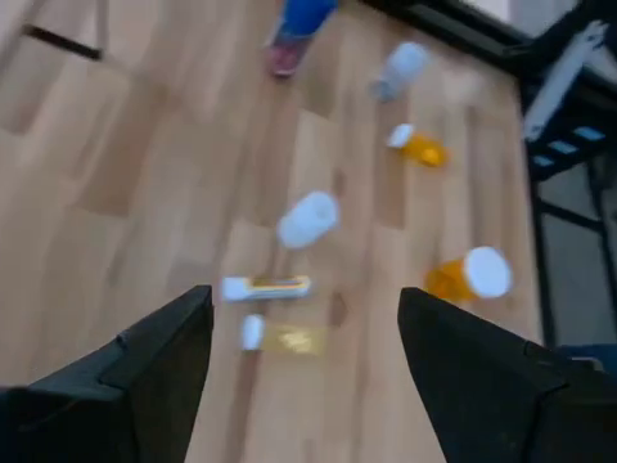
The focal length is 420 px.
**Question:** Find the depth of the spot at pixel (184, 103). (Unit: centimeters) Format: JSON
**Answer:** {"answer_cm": 38.2}

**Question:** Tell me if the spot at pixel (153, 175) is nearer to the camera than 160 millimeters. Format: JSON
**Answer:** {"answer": false}

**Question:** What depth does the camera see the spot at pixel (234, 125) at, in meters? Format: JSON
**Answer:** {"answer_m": 0.398}

